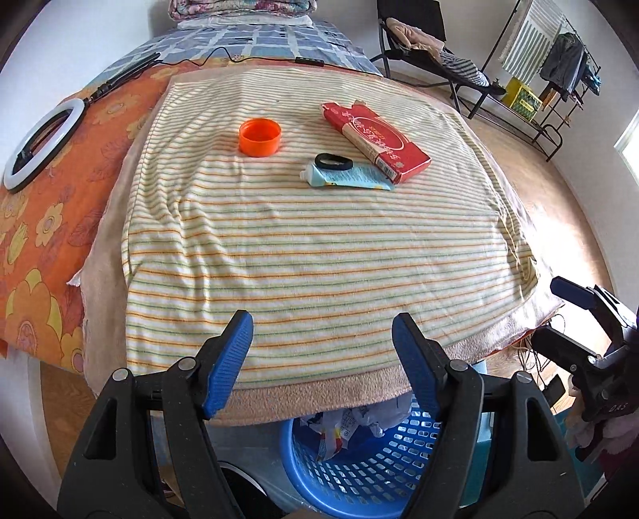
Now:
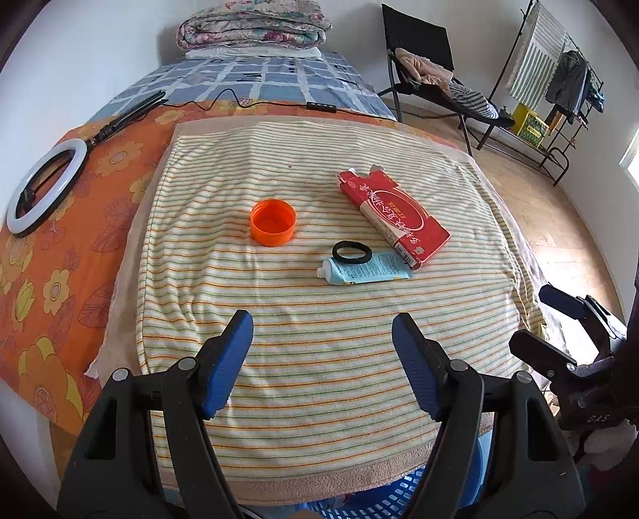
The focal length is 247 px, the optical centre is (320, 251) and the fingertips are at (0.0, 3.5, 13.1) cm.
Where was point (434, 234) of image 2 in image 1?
[414, 155]
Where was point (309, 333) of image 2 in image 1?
[291, 226]
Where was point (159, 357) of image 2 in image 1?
[142, 253]
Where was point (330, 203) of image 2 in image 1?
[314, 127]
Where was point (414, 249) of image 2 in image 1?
[394, 163]
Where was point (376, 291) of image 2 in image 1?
[357, 196]
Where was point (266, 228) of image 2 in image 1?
[253, 138]
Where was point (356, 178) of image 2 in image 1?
[339, 107]
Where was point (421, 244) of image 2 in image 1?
[401, 160]
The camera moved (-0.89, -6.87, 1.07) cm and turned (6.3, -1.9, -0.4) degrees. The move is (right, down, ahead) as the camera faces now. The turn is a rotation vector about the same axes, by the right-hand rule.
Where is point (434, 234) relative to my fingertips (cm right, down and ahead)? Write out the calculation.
In image 1: (414, 155)
Lens distortion: too large to triangulate
Depth ~ 27.5 cm
Right of the camera ~ 13.8 cm
Down from the camera ~ -2.0 cm
From the fingertips = (right, down, depth) - fingertips = (13.8, -2.0, 27.5) - (0.0, 3.5, 13.1) = (13.8, -5.5, 14.4) cm
Between the fingers? no
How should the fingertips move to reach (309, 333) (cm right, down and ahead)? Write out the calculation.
In image 1: (291, 226)
Lens distortion: small
Without the rotation = (291, 226) rotated by (-6.3, 1.9, 0.4) degrees = (299, 253)
Parallax in y = 253 - 333 = -80 px
Pixels from centre = 253 - 251 = 2 px
Depth = (focal length * move down - pixels from centre * move ahead) / parallax = (247 * (-6.87) - 2 * 1.07) / (-80) = (-1696.89 - 2.14) / (-80) = -1699.03 / (-80) = 21.2 cm
Right of the camera ~ -1.0 cm
Down from the camera ~ 7.3 cm
From the fingertips = (right, down, depth) - fingertips = (-1.0, 7.3, 21.2) - (0.0, 3.5, 13.1) = (-1.0, 3.8, 8.1) cm
Between the fingers? no
